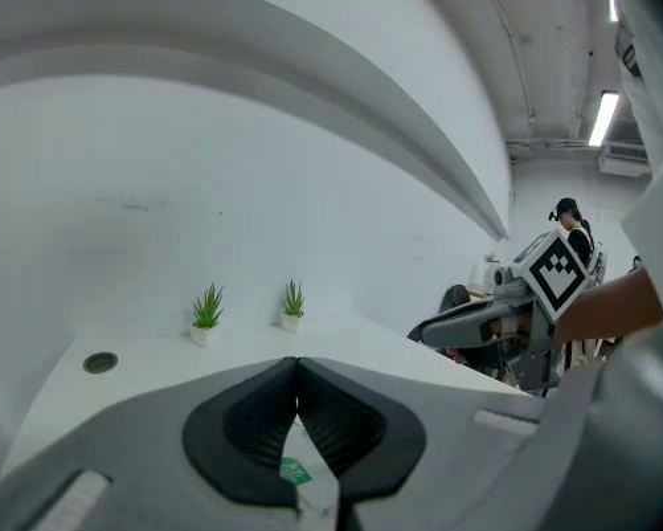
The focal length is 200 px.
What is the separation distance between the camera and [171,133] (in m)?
0.28

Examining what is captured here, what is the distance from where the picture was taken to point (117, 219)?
247 mm

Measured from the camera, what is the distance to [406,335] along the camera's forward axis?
1.11 meters

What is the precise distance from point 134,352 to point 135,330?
2.41 inches

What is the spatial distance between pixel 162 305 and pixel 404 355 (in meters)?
0.58

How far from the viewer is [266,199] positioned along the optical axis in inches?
17.73

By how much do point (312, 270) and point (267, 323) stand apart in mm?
198

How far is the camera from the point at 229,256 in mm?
416

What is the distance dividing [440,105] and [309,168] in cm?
68.6

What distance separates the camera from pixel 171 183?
1.005 ft

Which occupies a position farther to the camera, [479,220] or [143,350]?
[479,220]

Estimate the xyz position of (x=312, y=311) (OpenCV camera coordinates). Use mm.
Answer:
(-56, 145, 610)

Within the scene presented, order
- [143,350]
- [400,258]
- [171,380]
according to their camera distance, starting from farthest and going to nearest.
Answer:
[400,258] > [143,350] > [171,380]

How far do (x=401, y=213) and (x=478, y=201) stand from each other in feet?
4.34

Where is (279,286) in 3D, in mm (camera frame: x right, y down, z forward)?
(-137, 57, 517)

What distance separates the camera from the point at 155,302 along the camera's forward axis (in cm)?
32.1

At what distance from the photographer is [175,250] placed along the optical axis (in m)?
0.34

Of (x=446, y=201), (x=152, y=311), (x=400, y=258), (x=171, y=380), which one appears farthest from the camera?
(x=446, y=201)

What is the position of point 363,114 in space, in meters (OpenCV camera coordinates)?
(0.130, -0.531, 0.614)

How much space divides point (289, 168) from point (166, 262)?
0.37 metres

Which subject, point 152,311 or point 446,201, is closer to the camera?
point 152,311

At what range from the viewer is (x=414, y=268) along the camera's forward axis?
1.00 metres
